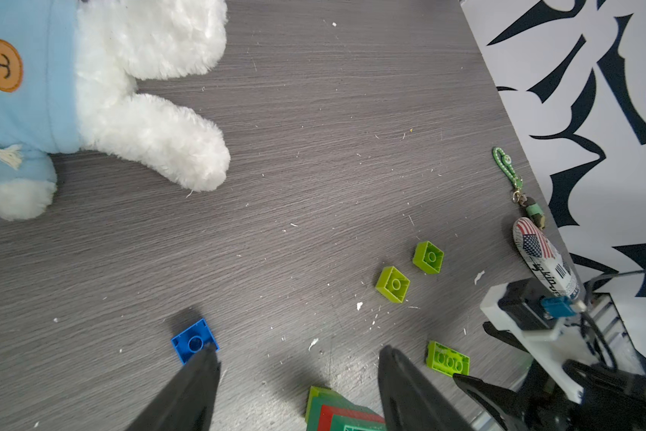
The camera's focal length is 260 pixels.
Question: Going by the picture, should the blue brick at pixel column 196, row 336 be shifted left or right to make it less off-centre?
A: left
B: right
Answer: B

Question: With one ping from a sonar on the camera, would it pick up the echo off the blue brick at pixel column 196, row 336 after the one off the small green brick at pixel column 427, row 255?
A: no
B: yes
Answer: A

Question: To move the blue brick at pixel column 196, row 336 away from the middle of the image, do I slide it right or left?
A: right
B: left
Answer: B

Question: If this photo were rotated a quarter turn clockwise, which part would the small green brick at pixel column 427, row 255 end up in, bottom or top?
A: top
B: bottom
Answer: B

